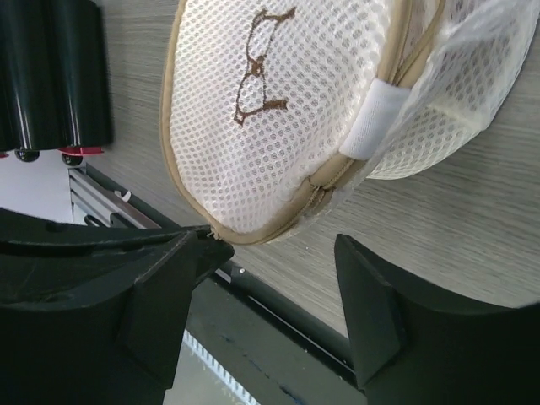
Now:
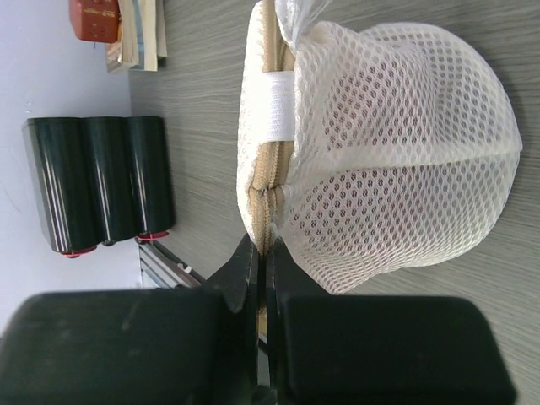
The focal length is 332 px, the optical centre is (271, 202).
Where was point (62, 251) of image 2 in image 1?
out of view
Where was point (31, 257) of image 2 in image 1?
out of view
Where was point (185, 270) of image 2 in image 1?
[123, 198]
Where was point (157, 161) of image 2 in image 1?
[91, 59]
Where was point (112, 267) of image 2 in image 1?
[35, 197]
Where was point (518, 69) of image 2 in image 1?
out of view
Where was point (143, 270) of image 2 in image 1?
[73, 203]
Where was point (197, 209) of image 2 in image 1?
[140, 118]
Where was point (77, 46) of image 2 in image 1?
out of view
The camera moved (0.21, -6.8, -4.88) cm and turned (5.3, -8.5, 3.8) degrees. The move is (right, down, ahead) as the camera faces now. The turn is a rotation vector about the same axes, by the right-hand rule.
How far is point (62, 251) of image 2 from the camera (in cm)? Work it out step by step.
Same point in image 1: out of view, so can't triangulate
Estimated depth ≈ 47.1 cm
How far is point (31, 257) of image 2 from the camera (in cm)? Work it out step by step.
Same point in image 1: out of view, so can't triangulate
Estimated depth ≈ 62.8 cm
